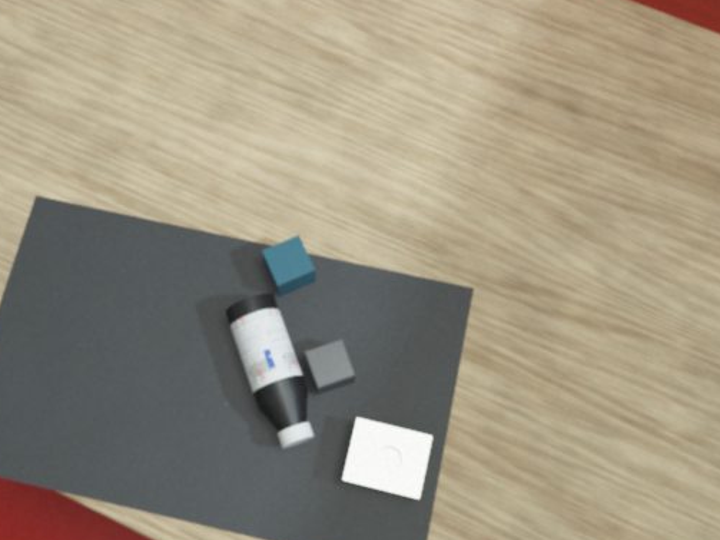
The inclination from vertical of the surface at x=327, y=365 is 90°.
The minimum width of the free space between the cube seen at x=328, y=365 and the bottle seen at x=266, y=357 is 0.8 cm.
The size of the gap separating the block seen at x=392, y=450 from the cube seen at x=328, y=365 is 3.4 cm.
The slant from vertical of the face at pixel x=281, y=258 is 90°.
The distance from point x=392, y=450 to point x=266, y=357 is 13.8 cm.
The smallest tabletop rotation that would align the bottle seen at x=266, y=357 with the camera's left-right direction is 69°.
